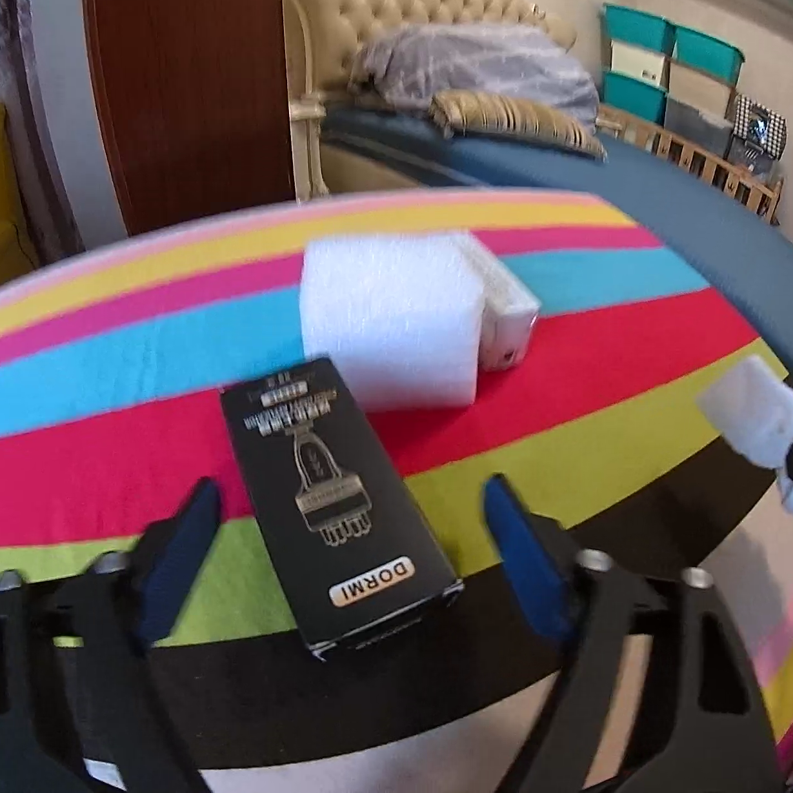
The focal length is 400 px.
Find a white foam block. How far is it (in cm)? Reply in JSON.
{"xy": [392, 308], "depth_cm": 13.4}
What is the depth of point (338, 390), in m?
0.12
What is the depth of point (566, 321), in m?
0.21
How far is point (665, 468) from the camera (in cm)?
13.7
